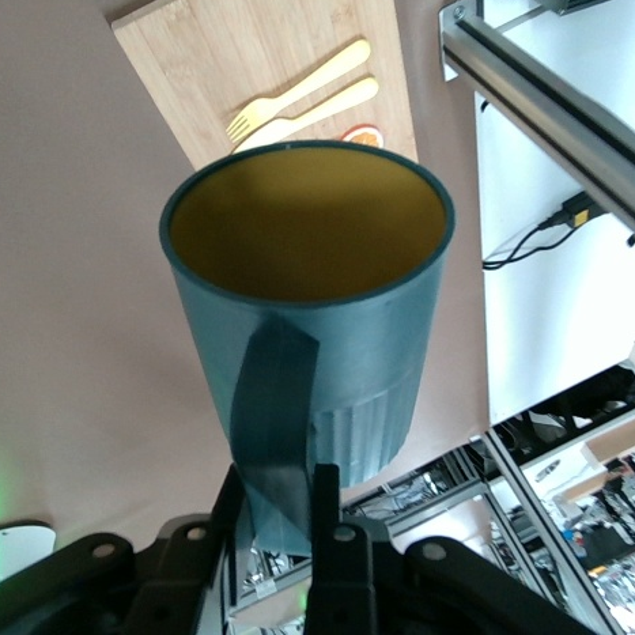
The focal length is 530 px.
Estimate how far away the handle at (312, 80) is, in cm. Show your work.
Physical size ≈ 9.9 cm
Endpoints: (280, 100), (369, 45)
Size in pixels = sqrt((369 - 280)^2 + (100 - 45)^2) = 105 px
Distance = focal length * physical size / size in pixels = 530 * 9.9 / 105 = 50.0 cm
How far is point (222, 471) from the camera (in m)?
1.10
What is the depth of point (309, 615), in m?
0.09
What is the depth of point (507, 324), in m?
1.08
